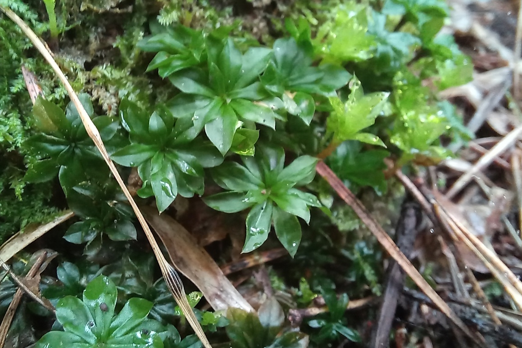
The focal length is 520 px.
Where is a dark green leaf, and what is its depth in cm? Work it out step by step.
Position in the image: (100, 305)
Edges: (98, 339), (101, 276)
Size in pixels = √((101 − 98)² + (339 − 276)²) = 63 px
True size ≈ 1.0 cm
Depth = focal length × true size / size in pixels = 520 × 1.0 / 63 = 8.3 cm
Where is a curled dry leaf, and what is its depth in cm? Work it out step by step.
Position in the image: (195, 262)
Edges: (145, 207), (245, 310)
Size in pixels = √((245 − 145)² + (310 − 207)²) = 144 px
True size ≈ 2.7 cm
Depth = focal length × true size / size in pixels = 520 × 2.7 / 144 = 9.8 cm
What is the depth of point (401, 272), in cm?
10.5
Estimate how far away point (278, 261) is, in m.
0.106
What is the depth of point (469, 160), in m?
0.134
